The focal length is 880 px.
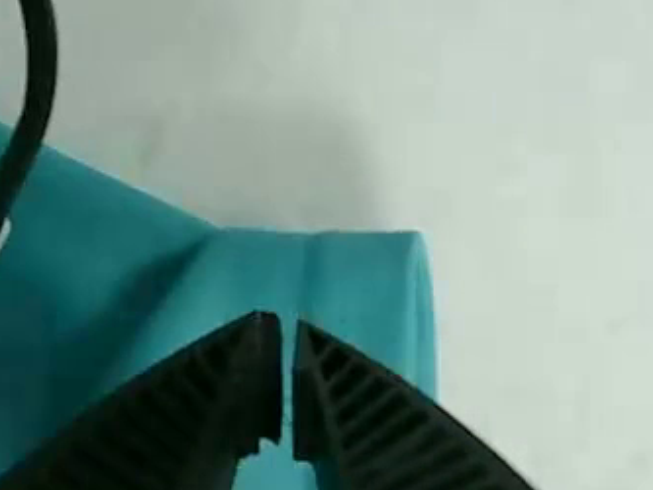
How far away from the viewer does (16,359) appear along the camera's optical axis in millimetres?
188

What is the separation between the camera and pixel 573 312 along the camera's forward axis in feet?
0.67

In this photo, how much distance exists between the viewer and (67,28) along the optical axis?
20.3 centimetres

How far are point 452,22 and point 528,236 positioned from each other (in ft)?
0.18

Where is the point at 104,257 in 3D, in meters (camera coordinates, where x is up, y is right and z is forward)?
(-0.003, -0.047, 0.188)

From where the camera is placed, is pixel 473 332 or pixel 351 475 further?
pixel 473 332

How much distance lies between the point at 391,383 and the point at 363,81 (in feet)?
0.34

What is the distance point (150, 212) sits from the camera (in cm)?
19.2

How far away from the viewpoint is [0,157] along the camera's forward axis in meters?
0.19

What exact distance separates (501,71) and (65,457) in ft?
0.47

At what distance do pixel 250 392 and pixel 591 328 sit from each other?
0.360ft

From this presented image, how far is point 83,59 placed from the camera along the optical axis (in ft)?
0.67

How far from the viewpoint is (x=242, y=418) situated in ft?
0.39

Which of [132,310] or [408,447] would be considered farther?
[132,310]

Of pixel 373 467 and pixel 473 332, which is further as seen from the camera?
pixel 473 332

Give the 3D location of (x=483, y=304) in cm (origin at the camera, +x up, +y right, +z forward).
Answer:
(-1.4, 3.6, 20.4)

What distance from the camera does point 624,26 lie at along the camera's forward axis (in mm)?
211

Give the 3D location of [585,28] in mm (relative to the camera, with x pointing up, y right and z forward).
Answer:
(52, 62, 210)

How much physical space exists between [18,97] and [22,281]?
44 mm

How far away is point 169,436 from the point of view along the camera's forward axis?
0.348ft
